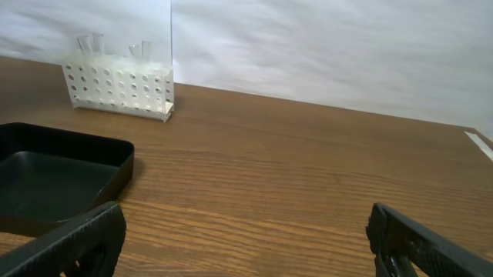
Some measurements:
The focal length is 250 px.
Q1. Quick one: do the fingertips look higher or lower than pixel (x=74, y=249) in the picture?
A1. higher

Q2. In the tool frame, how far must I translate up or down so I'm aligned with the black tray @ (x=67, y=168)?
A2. down: 4.6in

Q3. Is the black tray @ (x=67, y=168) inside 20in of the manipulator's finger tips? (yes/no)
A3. yes

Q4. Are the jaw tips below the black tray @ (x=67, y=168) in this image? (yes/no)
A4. yes

